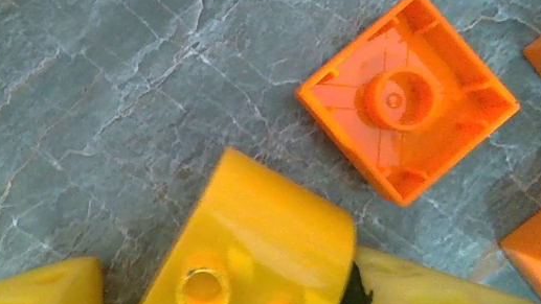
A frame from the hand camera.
(1) To slide the orange square brick @ (406,100) away from the yellow lego @ (246,291), which way do I push it, right or left, from the camera's view?
Solution: right
(2) To slide the yellow lego @ (246,291) toward the orange square brick @ (406,100), which way do I push it, left or right, from the camera's view?
Solution: right
